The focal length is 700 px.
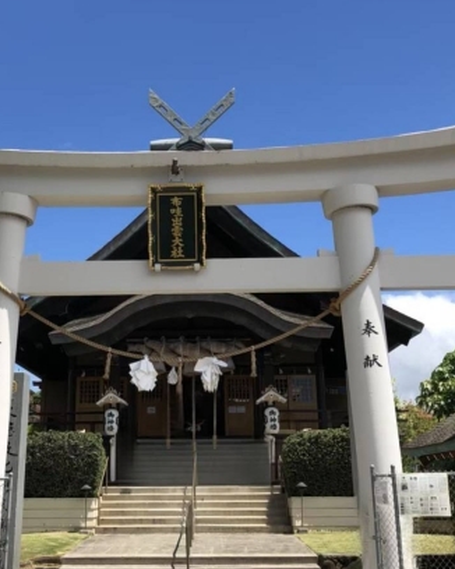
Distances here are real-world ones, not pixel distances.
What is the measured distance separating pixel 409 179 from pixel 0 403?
18.6ft

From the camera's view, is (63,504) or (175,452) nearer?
(63,504)

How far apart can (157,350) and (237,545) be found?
23.2ft

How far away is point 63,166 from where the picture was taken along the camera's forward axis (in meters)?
8.67

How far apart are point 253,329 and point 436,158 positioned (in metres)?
10.2

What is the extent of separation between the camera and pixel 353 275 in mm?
8580

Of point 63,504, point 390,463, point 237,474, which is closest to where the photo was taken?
point 390,463

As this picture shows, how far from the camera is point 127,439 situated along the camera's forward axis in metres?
19.3

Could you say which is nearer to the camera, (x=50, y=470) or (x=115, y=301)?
(x=50, y=470)

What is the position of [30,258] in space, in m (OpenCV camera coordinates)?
(-2.49, -0.33, 8.68)

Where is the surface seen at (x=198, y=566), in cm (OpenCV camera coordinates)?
(-48, 461, 1151)

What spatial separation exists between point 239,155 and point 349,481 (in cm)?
932

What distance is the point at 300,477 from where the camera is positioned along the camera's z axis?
51.0ft

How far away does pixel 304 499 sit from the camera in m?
15.2

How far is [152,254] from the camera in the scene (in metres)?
8.54

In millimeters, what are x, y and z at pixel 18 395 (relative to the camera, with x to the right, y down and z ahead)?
(-3090, 1643, 10223)

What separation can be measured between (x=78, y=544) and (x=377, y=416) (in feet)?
24.8

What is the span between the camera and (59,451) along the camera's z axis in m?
15.7

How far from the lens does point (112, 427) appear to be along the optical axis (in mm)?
17719

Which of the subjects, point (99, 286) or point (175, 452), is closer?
point (99, 286)

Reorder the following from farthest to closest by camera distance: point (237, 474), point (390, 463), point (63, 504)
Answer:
point (237, 474) > point (63, 504) > point (390, 463)

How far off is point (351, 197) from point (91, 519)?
386 inches

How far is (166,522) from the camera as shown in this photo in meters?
14.9
